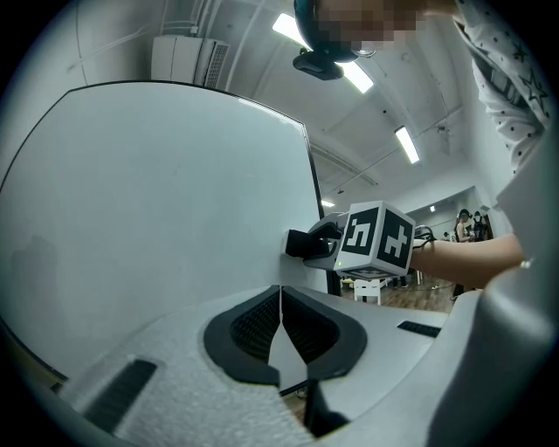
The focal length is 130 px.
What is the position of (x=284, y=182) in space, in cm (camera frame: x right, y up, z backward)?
(1.3, 10.7, -34.7)

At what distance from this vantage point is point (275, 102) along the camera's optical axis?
173.0cm

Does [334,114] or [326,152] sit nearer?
[334,114]

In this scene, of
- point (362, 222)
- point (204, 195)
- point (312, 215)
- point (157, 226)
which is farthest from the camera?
point (312, 215)

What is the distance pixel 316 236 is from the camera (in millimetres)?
279

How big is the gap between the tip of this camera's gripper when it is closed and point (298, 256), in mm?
168

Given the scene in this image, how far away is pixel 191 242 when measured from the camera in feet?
0.668

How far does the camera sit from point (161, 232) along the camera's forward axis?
181 millimetres

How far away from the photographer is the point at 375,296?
4.506 ft

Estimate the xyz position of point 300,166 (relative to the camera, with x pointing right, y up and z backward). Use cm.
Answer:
(6.9, 18.2, -40.6)

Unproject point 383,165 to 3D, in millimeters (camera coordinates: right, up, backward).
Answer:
(2954, 1618, -2993)

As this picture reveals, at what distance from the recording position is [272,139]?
382 mm

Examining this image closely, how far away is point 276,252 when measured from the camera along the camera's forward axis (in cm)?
27.6

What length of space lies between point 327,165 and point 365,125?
4.711 ft

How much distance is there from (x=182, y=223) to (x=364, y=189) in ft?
17.211

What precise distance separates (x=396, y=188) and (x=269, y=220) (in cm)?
501.0

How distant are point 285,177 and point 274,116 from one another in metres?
0.304

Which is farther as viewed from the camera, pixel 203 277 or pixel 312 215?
pixel 312 215

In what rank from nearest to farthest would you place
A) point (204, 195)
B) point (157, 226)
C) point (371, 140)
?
point (157, 226)
point (204, 195)
point (371, 140)

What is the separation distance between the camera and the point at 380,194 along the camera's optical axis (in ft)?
12.405

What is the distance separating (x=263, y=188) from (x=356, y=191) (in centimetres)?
505.1

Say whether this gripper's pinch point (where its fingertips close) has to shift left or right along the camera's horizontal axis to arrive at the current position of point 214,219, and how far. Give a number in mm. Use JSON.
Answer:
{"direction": "left", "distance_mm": 131}

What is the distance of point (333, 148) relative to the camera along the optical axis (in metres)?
2.670

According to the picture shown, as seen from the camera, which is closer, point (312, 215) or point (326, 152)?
point (312, 215)

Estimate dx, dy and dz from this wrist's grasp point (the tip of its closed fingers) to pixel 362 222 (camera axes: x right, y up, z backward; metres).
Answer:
(0.087, 0.054, -0.028)

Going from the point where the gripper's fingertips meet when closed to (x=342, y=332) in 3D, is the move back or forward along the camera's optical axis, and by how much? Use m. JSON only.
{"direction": "back", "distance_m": 0.066}

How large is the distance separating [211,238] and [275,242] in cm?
13.0
